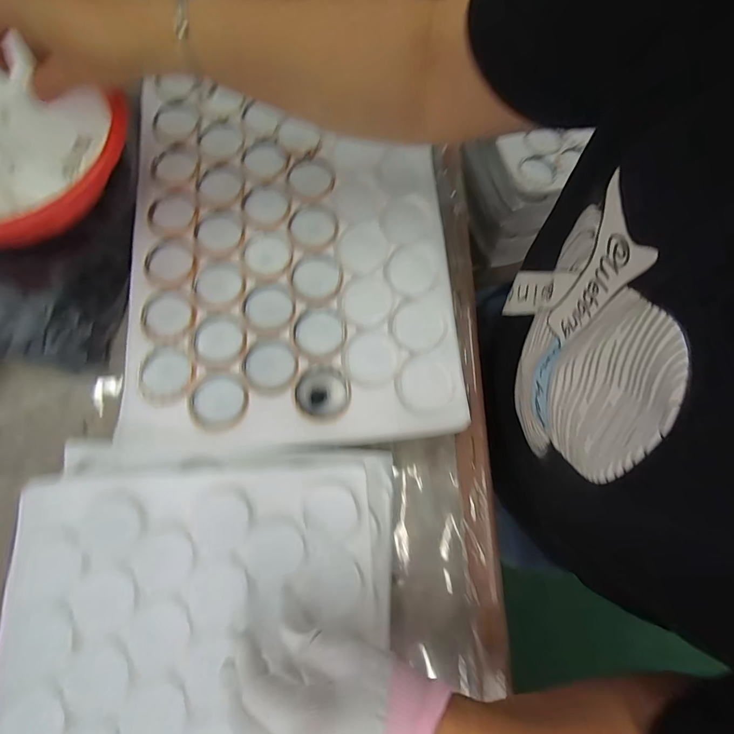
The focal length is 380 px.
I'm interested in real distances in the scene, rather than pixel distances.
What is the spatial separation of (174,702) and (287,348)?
297mm

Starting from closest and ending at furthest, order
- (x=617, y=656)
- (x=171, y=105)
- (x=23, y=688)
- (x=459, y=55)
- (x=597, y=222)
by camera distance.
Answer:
(x=597, y=222) → (x=459, y=55) → (x=23, y=688) → (x=171, y=105) → (x=617, y=656)

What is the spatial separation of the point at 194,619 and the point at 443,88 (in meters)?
0.45

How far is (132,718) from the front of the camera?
0.30 meters

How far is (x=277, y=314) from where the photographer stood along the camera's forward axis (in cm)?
36.5

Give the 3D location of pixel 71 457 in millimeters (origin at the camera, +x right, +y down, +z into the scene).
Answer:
(-266, 81, 345)

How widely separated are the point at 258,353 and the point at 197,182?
0.651ft

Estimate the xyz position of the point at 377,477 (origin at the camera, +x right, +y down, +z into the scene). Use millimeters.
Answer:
(10, 102, 352)

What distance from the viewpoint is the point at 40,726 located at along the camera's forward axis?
0.29 metres

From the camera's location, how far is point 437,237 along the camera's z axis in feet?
1.25

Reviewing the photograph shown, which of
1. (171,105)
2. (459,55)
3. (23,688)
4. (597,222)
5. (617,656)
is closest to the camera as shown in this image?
(597,222)

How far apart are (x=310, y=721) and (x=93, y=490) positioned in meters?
0.26

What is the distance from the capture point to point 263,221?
38.7 cm

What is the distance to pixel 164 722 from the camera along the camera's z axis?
0.980ft

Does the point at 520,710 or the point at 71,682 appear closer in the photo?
the point at 520,710

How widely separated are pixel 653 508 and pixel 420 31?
12.47 inches

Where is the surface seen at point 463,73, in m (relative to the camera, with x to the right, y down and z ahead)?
(0.065, -0.198, 0.258)

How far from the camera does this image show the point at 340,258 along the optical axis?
1.243 ft

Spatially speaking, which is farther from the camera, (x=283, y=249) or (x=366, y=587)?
(x=283, y=249)

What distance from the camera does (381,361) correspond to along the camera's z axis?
1.173 ft

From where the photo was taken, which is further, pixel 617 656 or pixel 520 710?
pixel 617 656

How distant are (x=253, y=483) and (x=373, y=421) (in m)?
0.12

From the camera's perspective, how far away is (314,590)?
31.6 cm
